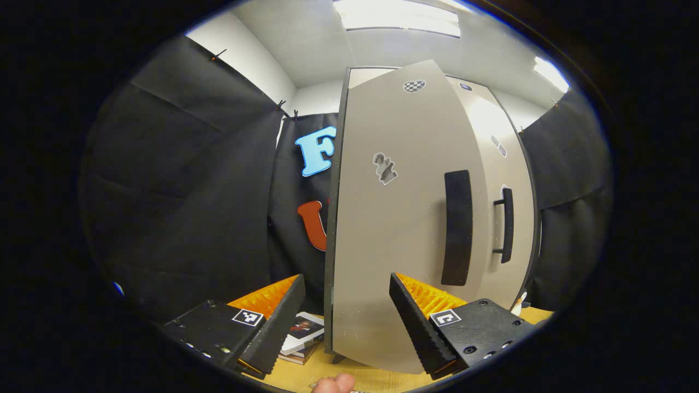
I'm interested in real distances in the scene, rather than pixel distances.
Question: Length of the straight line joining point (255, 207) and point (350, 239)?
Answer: 29.1 in

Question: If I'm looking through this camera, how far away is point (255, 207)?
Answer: 33.4 in

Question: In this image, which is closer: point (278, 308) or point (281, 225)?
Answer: point (278, 308)

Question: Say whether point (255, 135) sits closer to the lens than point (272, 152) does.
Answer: yep

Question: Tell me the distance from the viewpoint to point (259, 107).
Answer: 30.7 in

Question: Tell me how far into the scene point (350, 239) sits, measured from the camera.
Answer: 12.8 in

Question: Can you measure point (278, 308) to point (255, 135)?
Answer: 39.4 in

